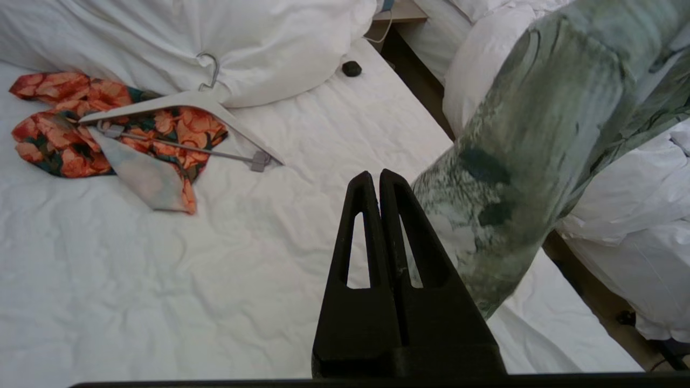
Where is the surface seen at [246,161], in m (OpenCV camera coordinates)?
(-0.227, -0.091, 0.814)

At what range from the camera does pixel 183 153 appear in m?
0.764

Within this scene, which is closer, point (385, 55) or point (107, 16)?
point (107, 16)

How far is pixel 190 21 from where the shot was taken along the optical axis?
0.758 metres

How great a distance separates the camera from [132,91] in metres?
0.786

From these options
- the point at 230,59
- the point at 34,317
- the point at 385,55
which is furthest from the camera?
the point at 385,55

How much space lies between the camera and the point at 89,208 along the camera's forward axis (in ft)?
2.175

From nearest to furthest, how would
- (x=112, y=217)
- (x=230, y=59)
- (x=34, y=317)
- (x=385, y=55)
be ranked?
(x=34, y=317)
(x=112, y=217)
(x=230, y=59)
(x=385, y=55)

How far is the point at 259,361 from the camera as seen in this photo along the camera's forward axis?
574mm

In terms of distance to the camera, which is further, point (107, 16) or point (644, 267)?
point (644, 267)

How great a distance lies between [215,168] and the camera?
2.562 feet

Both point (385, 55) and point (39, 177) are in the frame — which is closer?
point (39, 177)

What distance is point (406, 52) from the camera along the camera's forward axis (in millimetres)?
1826

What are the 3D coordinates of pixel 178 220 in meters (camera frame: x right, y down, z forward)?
(-0.326, 0.038, 0.689)

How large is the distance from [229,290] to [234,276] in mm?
27

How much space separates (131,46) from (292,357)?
727mm

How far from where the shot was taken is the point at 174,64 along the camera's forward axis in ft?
2.556

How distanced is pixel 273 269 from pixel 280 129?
38.5 cm

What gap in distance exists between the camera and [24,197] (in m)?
0.650

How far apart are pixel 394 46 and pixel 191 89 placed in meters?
1.365

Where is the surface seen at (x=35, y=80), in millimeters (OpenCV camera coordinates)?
(-676, -265, 761)

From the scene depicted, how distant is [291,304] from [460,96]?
1.100 meters

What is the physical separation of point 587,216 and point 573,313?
499 millimetres
